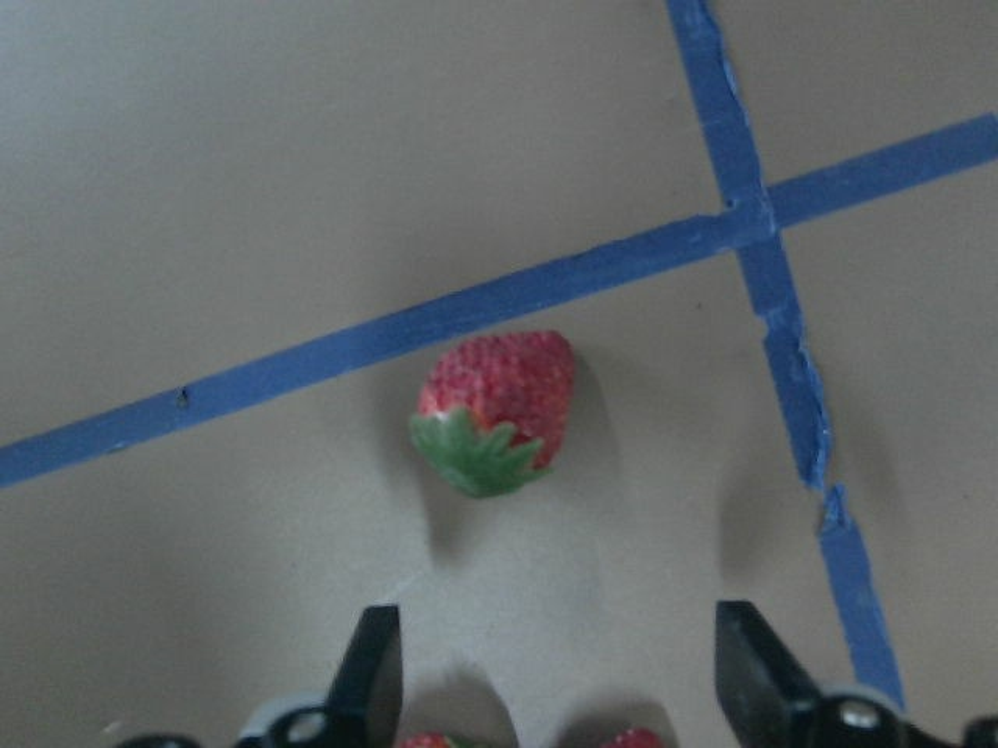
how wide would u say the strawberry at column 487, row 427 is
about 31 mm
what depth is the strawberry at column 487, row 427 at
about 138 mm
